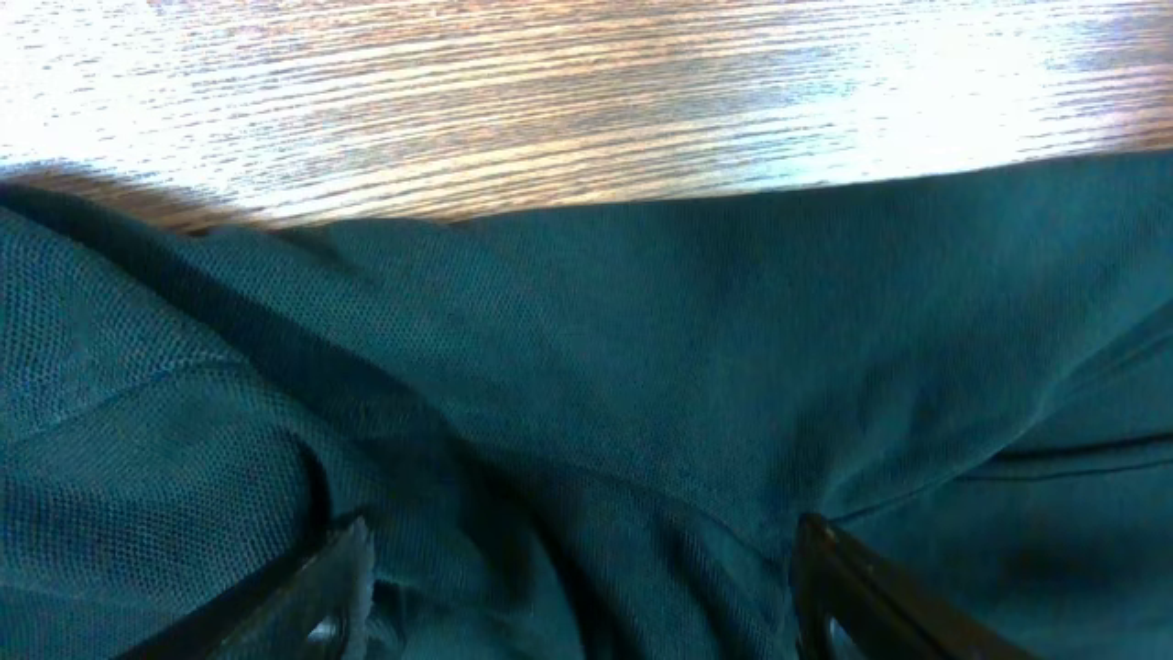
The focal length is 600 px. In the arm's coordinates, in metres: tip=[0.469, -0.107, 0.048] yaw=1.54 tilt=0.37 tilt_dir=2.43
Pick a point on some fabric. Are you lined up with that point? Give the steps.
Fabric: pixel (583, 385)
Where the gripper would land: (537, 441)
Offset right in the picture ~ 0.012 m
Offset up in the picture ~ 0.013 m
Picture right, in the arm's axes = (cos(yaw), sin(yaw)) = (cos(1.54), sin(1.54)) = (0.031, 1.000)
Picture up, in the arm's axes = (-sin(yaw), cos(yaw)) = (-1.000, 0.031)
Move = offset right * picture right + offset up * picture up = 0.012 * (0.031, 1.000) + 0.013 * (-1.000, 0.031) = (-0.013, 0.012) m
New position = tip + move = (0.469, -0.107) + (-0.013, 0.012) = (0.456, -0.095) m
Length of the move = sqrt((-0.013)**2 + 0.012**2) = 0.018 m
Lined up (within 0.02 m)? 0.018 < 0.02, so yes
